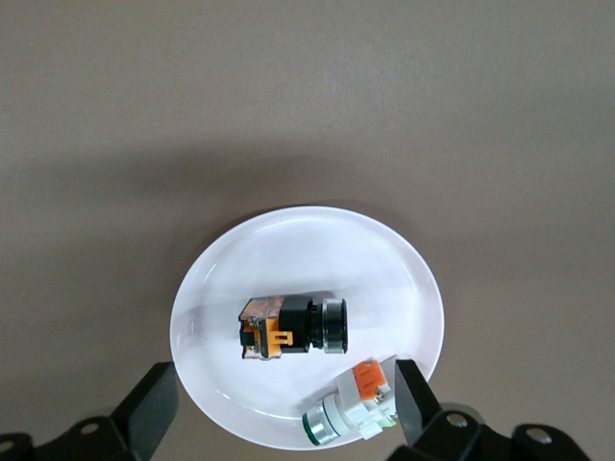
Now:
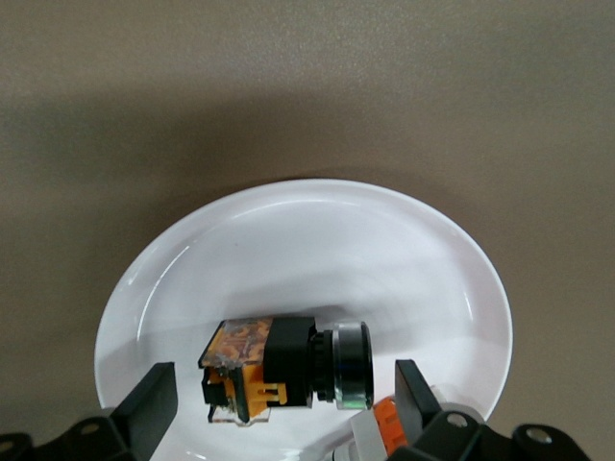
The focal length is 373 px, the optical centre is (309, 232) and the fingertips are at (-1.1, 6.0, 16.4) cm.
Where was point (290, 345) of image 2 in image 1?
[295, 309]
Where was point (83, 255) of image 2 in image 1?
[164, 252]
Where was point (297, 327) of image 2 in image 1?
[300, 301]
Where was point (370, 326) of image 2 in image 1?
[347, 301]
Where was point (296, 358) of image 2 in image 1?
[299, 317]
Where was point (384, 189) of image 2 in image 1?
[359, 214]
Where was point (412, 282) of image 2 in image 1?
[378, 276]
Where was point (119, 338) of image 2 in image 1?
[185, 306]
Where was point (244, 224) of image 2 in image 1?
[269, 233]
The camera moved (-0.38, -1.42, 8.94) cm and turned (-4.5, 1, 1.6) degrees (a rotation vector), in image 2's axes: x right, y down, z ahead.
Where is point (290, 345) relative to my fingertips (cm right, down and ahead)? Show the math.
Same point in image 1: (295, 309)
Lens distortion: small
Corrected for the turn = (295, 309) rotated by (4.5, -1, -1.6) degrees = (290, 279)
Shift in y = 279 - 345 = -66 px
Pixels from centre = 279 - 232 = 47 px
Depth = (focal length * move down - pixels from centre * move ahead) / shift = (373 * (-1.42) - 47 * 8.94) / (-66) = (-529.66 - 420.18) / (-66) = -949.84 / (-66) = 14.4 cm
Right of the camera = (x - centre x) * depth / focal length = (290 - 309) * 14.4 / 373 = -0.7 cm
Down from the camera = (y - centre y) * depth / focal length = (345 - 232) * 14.4 / 373 = 4.4 cm
Offset = (right, down, depth) - fingertips = (-0.7, 4.4, 14.4) - (-1.1, 6.0, 16.4) = (0.4, -1.6, -2.0) cm
Between the fingers? no
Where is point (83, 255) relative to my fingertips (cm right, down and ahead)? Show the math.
Same point in image 1: (164, 252)
Lens distortion: small
Corrected for the turn = (164, 252) rotated by (4.5, -1, -1.6) degrees = (157, 227)
Shift in x = 157 - 83 = 74 px
Pixels from centre = 157 - 309 = -152 px
Depth = (focal length * move right - pixels from centre * move ahead) / shift = (373 * (-0.38) - (-152) * 8.94) / 74 = (-141.74 - (-1358.88)) / 74 = 1217.14 / 74 = 16.4 cm
Right of the camera = (x - centre x) * depth / focal length = (83 - 309) * 16.4 / 373 = -9.9 cm
Down from the camera = (y - centre y) * depth / focal length = (255 - 232) * 16.4 / 373 = 1.0 cm
Offset = (right, down, depth) - fingertips = (-9.9, 1.0, 16.4) - (-1.1, 6.0, 16.4) = (-8.8, -5.0, 0.0) cm
Between the fingers? no
